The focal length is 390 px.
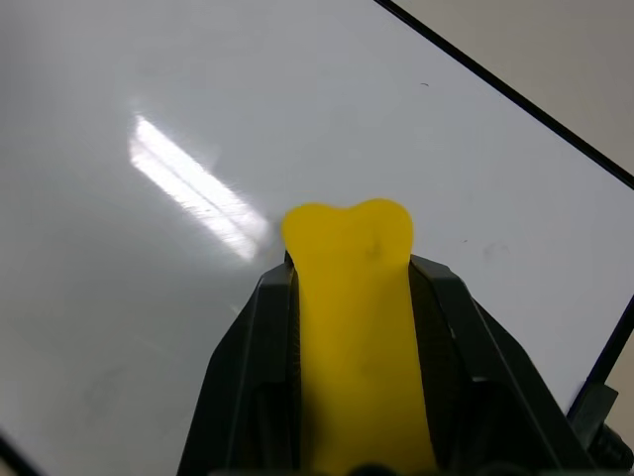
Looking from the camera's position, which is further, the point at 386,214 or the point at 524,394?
the point at 386,214

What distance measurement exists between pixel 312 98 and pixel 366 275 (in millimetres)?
78

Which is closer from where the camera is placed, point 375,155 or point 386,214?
point 386,214

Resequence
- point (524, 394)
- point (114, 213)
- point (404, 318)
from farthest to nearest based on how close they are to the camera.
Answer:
point (114, 213), point (404, 318), point (524, 394)

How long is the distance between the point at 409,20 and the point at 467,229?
3.35 inches

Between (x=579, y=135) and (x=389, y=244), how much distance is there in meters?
0.10

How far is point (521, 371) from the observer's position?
0.207 feet

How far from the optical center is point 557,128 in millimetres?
144

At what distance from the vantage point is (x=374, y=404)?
0.259 ft

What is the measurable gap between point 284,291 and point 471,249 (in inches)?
2.92

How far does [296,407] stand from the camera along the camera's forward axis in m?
0.07

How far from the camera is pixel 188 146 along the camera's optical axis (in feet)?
0.44

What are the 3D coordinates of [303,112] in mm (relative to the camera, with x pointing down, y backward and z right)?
(-45, -140, -3)

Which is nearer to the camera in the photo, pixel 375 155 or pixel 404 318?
pixel 404 318

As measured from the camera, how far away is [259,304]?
76 mm

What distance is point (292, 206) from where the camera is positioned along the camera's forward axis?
5.19 inches

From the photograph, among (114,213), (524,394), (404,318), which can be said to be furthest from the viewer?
(114,213)

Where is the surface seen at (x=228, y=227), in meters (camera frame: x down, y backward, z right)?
(-0.003, -0.128, -0.027)

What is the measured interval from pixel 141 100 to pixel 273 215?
0.205ft

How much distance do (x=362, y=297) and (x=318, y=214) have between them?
0.93 inches

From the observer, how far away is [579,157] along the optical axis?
5.61 inches

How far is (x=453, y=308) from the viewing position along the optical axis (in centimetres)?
7.2

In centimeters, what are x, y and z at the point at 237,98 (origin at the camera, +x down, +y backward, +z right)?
(-5.0, -13.9, -2.7)
